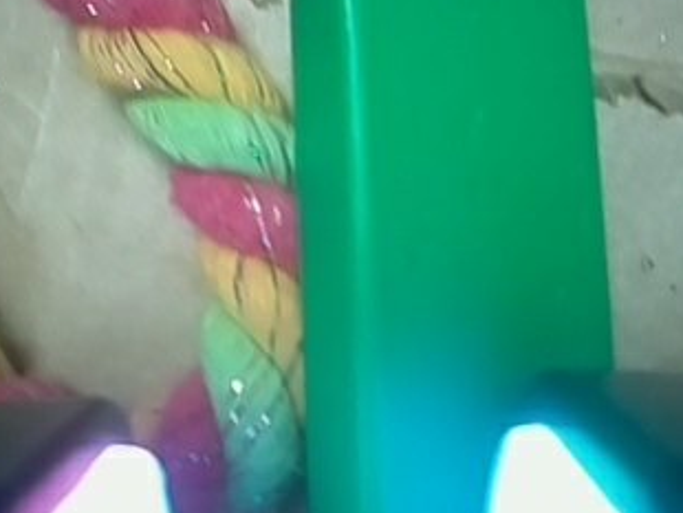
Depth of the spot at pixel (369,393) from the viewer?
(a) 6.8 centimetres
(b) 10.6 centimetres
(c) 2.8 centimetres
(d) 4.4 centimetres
a
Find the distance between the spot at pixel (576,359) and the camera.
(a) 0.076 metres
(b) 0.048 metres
a
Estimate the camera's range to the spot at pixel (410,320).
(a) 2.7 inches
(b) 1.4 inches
a
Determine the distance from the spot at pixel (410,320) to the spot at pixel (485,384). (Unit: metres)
0.010 metres.
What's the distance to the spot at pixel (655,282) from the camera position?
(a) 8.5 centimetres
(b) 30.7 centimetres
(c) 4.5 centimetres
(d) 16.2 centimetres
a
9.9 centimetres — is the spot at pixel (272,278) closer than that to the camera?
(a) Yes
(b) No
a
